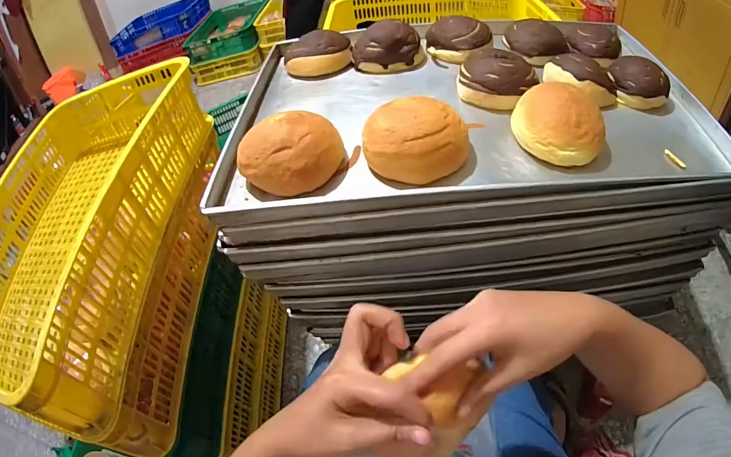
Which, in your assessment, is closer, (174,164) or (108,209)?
(108,209)

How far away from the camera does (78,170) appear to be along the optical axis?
67.7 cm

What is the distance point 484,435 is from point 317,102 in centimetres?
49.2

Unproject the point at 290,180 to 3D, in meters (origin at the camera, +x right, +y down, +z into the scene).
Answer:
(-0.077, -0.048, 0.387)

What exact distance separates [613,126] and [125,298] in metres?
0.679

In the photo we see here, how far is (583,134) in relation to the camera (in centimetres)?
36.6

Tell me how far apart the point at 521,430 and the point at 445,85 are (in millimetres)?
480

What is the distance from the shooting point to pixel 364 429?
8.58 inches

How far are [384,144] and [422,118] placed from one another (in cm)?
4.6

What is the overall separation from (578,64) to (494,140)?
7.49 inches

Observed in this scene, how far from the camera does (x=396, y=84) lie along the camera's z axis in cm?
54.3

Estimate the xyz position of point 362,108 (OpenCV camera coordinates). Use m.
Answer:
(-0.005, -0.160, 0.507)

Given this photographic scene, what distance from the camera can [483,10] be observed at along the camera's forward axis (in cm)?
101.2

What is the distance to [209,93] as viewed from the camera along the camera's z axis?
2054 mm

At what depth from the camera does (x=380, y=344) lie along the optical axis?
0.849 feet

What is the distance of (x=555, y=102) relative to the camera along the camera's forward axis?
1.222 feet

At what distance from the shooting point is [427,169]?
37.5cm

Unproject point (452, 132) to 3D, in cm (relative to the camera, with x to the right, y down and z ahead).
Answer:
(8.7, -9.7, 37.7)

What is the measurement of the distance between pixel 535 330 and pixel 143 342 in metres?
0.467
